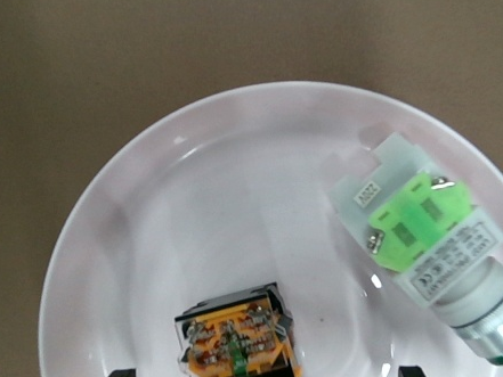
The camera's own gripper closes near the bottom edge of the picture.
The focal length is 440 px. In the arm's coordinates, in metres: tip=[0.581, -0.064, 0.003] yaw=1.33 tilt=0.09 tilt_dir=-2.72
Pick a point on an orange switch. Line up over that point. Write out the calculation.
Orange switch: pixel (240, 365)
Where the gripper would land: (267, 375)
Gap right in the image: about -0.007 m
Gap up in the image: about 0.012 m
Image right, in the arm's axes = (cos(yaw), sin(yaw)) = (cos(1.33), sin(1.33)) = (0.238, 0.971)
Image up, in the arm's axes = (-sin(yaw), cos(yaw)) = (-0.971, 0.238)
Move = gap right * image right + gap up * image up = -0.007 * (0.238, 0.971) + 0.012 * (-0.971, 0.238) = (-0.013, -0.004) m
Target = tip + move = (0.581, -0.064) + (-0.013, -0.004) = (0.568, -0.068) m
Length of the move = sqrt((-0.013)^2 + (-0.004)^2) = 0.014 m
Lined up already (within 0.02 m)? 0.014 < 0.02, so yes
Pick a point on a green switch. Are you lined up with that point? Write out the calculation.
Green switch: pixel (437, 251)
Where the gripper would land: (267, 375)
Gap right in the image: about 0.057 m
Gap up in the image: about 0.049 m
Image right, in the arm's axes = (cos(yaw), sin(yaw)) = (cos(1.33), sin(1.33)) = (0.238, 0.971)
Image up, in the arm's axes = (-sin(yaw), cos(yaw)) = (-0.971, 0.238)
Move = gap right * image right + gap up * image up = 0.057 * (0.238, 0.971) + 0.049 * (-0.971, 0.238) = (-0.034, 0.067) m
Target = tip + move = (0.581, -0.064) + (-0.034, 0.067) = (0.547, 0.003) m
Length of the move = sqrt((-0.034)^2 + 0.067^2) = 0.075 m
Lined up (within 0.02 m)? 0.075 >= 0.02, so no
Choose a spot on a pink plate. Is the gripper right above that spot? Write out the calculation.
Pink plate: pixel (136, 191)
Where the gripper would land: (267, 375)
Gap right in the image: about -0.047 m
Gap up in the image: about 0.069 m
Image right, in the arm's axes = (cos(yaw), sin(yaw)) = (cos(1.33), sin(1.33)) = (0.238, 0.971)
Image up, in the arm's axes = (-sin(yaw), cos(yaw)) = (-0.971, 0.238)
Move = gap right * image right + gap up * image up = -0.047 * (0.238, 0.971) + 0.069 * (-0.971, 0.238) = (-0.078, -0.029) m
Target = tip + move = (0.581, -0.064) + (-0.078, -0.029) = (0.503, -0.093) m
Length of the move = sqrt((-0.078)^2 + (-0.029)^2) = 0.083 m
Lined up (within 0.02 m)? 0.083 >= 0.02, so no
